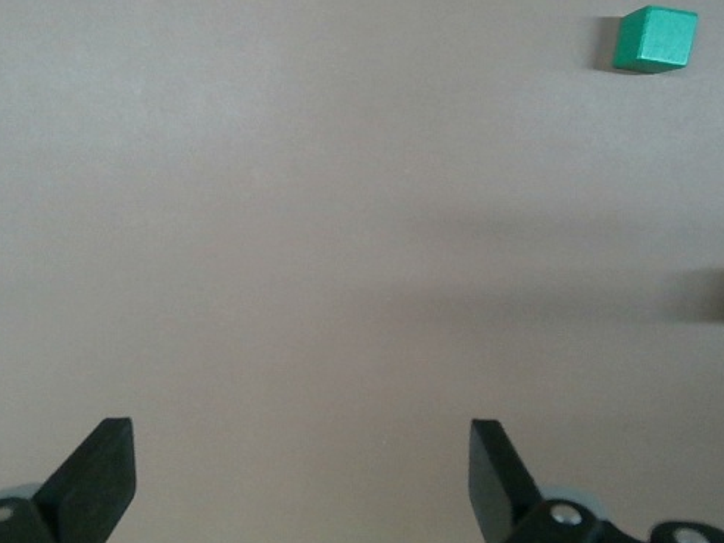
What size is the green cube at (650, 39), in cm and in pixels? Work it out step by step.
Physical span ~ 6.6 cm
Edge pixels: (618, 34), (690, 46)
Span in pixels = sqrt((690 - 618)**2 + (46 - 34)**2) = 73 px
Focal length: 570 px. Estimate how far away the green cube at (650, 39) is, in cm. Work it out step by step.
Depth = focal length * physical span / span in pixels = 570 * 6.6 / 73 = 51.5 cm
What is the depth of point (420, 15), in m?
0.57
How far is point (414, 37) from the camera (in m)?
0.57
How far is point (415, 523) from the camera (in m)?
0.66
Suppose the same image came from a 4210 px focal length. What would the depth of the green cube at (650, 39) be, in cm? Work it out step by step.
Depth = focal length * physical span / span in pixels = 4210 * 6.6 / 73 = 380.6 cm
